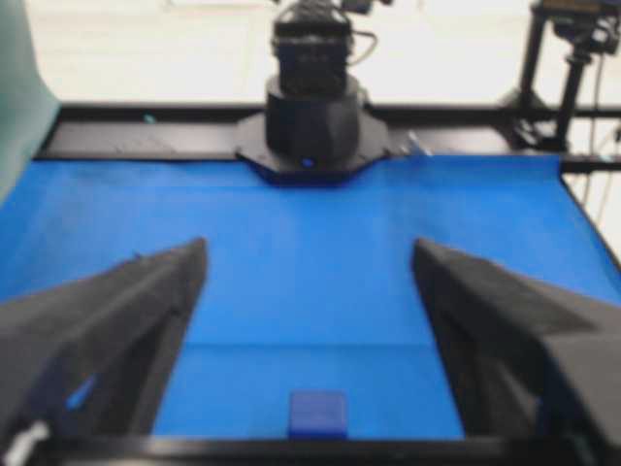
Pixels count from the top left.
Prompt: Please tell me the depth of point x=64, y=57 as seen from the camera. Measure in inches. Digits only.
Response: 110.4

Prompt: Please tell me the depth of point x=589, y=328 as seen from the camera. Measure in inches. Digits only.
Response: 3.7

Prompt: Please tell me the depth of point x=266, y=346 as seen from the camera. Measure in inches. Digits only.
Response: 20.6

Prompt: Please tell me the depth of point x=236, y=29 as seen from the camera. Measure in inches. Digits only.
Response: 124.3

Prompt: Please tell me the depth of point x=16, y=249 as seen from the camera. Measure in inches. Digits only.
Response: 25.0

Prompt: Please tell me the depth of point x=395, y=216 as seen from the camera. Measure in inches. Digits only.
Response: 27.0

